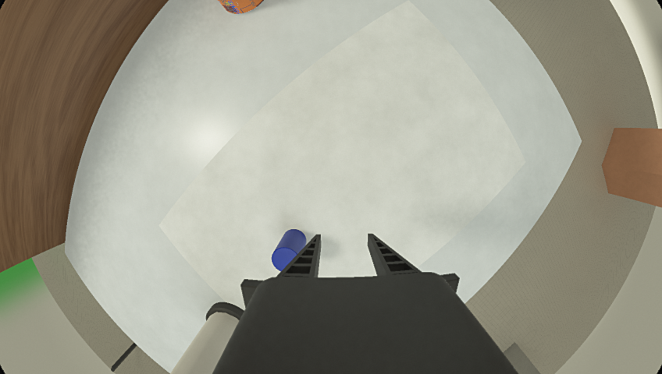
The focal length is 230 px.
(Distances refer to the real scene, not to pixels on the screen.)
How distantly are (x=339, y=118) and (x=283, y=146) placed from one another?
3.19 inches

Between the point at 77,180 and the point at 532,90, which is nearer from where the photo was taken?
the point at 532,90

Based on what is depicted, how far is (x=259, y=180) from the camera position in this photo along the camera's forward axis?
0.31 m

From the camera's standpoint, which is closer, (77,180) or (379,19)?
(379,19)

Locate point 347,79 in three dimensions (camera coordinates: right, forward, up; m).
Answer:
(0.021, 0.283, 0.141)

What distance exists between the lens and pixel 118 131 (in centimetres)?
29.7

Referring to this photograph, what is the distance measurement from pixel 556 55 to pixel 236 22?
6.590ft

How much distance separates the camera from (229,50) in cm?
27.7

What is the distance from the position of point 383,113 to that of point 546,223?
1672mm

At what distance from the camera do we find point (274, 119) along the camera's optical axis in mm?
293

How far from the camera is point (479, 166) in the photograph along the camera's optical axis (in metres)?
0.30

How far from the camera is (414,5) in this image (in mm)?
260

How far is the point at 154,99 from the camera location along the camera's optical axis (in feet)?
0.95

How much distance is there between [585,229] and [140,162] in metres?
2.66

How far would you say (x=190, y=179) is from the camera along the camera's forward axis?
1.012ft

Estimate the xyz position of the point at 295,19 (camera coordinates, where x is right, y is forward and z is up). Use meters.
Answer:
(-0.050, 0.269, 0.237)
